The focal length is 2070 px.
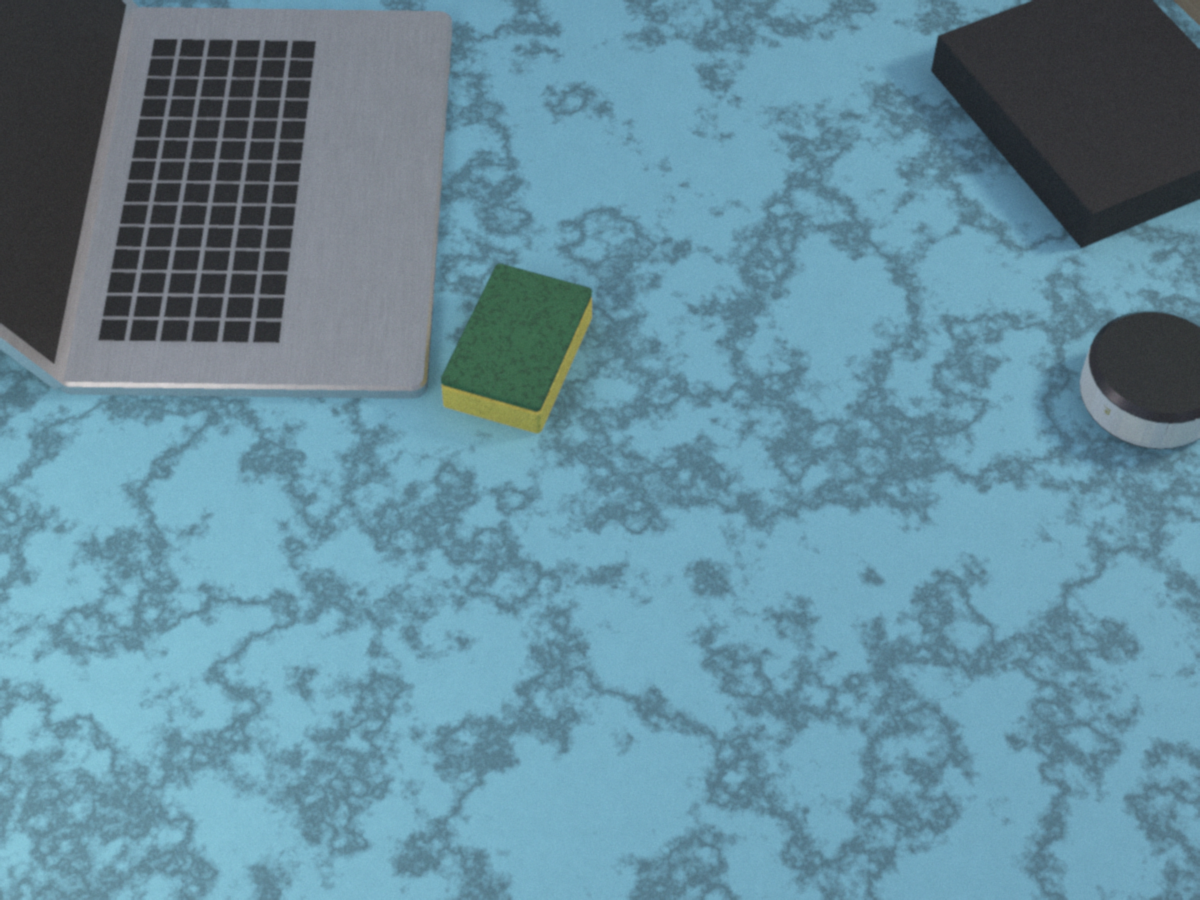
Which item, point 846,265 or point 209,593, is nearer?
point 209,593

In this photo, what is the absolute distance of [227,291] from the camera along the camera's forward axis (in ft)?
4.261

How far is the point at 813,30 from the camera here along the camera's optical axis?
1457mm

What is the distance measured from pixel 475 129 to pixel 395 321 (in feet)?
0.595

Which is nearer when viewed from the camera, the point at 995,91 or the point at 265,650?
the point at 265,650

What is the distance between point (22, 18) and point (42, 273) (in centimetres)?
18.0

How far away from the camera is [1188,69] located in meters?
1.389

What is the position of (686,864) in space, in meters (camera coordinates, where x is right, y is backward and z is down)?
(0.046, -1.093, 0.218)

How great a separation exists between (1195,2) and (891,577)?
0.798 m

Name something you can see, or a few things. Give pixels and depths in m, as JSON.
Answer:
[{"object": "laptop", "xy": [220, 197], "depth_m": 1.343}, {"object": "can", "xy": [1145, 379], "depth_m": 1.238}]

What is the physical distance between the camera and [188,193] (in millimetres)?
1344

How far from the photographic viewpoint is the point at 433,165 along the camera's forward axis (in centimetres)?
136.2

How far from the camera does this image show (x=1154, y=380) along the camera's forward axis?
123.7 cm

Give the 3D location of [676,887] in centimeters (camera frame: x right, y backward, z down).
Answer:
(4.0, -108.5, 22.9)

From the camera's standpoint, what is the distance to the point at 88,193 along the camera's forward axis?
1333 millimetres

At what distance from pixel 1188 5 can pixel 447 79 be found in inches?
28.19

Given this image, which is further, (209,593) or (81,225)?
(81,225)

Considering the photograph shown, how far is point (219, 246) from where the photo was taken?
4.326 feet
